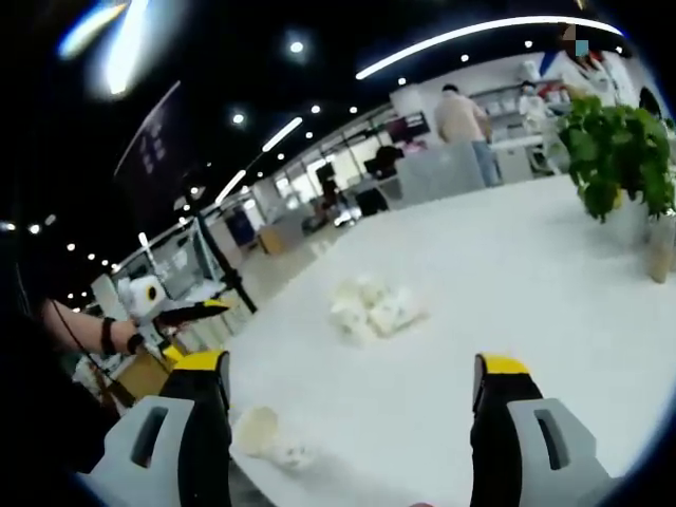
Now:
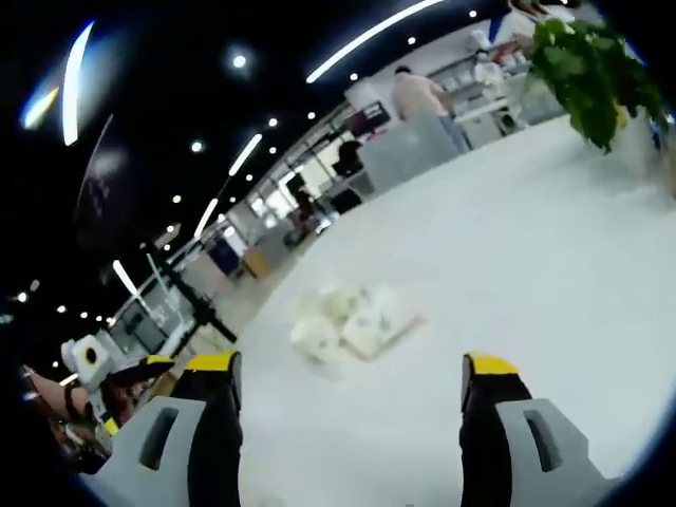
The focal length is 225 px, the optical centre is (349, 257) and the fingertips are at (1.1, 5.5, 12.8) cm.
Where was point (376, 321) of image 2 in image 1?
[395, 310]
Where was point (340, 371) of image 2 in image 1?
[363, 342]
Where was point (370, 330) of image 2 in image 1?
[390, 315]
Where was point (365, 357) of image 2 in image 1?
[383, 334]
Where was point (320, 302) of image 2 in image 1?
[358, 289]
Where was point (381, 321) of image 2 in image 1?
[399, 310]
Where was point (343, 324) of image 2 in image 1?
[371, 308]
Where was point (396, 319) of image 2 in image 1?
[410, 310]
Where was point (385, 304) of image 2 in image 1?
[404, 299]
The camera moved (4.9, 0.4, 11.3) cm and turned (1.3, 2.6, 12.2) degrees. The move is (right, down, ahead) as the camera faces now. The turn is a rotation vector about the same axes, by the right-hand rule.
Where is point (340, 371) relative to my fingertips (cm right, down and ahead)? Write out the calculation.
Match in image 1: (363, 342)
Lens distortion: too large to triangulate
Depth ≈ 26.4 cm
Right of the camera ≈ -1.1 cm
Down from the camera ≈ 14.7 cm
From the fingertips = (right, down, depth) - fingertips = (-1.1, 14.7, 26.4) - (1.1, 5.5, 12.8) = (-2.2, 9.2, 13.6) cm
Between the fingers? no
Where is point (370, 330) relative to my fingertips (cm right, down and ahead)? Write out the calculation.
Match in image 1: (390, 315)
Lens distortion: too large to triangulate
Depth ≈ 25.0 cm
Right of the camera ≈ 2.4 cm
Down from the camera ≈ 8.4 cm
From the fingertips = (right, down, depth) - fingertips = (2.4, 8.4, 25.0) - (1.1, 5.5, 12.8) = (1.3, 2.9, 12.2) cm
Between the fingers? no
